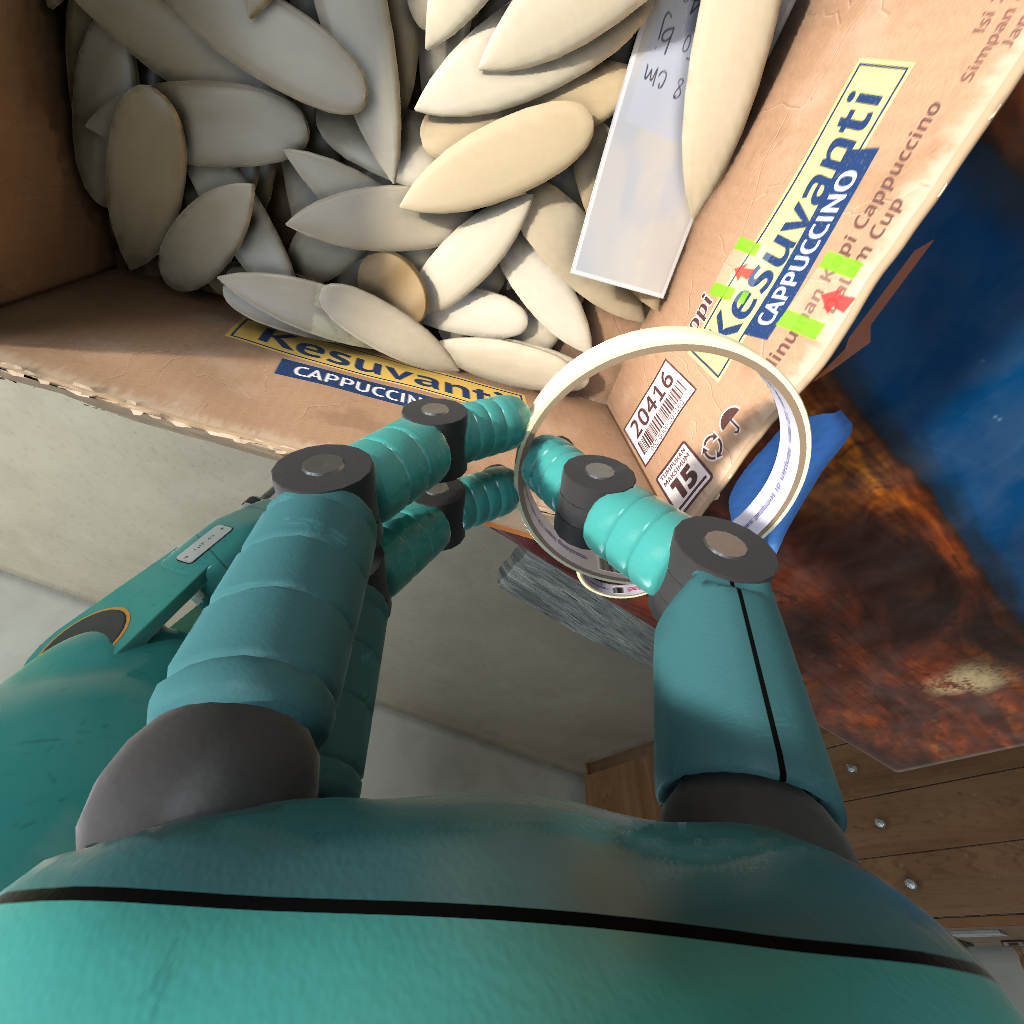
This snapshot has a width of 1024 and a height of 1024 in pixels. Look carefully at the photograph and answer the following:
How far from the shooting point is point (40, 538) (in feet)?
4.946

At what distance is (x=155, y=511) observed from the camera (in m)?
1.391

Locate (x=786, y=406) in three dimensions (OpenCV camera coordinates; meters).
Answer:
(0.071, -0.027, 0.107)

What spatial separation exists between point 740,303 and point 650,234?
0.188 ft

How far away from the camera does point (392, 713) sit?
7.486ft

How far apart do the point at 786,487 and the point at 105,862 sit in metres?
0.144

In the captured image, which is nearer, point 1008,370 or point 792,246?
point 792,246

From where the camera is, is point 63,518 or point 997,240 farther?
point 63,518

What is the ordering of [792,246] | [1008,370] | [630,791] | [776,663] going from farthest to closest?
[630,791] > [1008,370] > [792,246] > [776,663]

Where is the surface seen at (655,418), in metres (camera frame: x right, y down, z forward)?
(0.076, -0.049, 0.220)

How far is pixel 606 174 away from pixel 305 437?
0.564ft

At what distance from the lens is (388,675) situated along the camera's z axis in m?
2.047

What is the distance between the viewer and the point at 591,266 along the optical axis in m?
0.196

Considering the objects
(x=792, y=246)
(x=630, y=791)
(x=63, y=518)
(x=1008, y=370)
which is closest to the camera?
(x=792, y=246)

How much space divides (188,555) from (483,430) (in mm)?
595

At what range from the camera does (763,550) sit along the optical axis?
8.3 centimetres

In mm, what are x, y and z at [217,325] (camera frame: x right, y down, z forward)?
(-151, -95, 213)

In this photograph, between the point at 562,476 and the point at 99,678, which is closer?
the point at 562,476

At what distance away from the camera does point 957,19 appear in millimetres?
108

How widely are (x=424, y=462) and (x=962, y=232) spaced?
288 millimetres

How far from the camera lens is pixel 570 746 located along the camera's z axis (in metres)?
2.513

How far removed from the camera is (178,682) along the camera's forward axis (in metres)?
0.042

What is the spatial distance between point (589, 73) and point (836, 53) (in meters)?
0.082
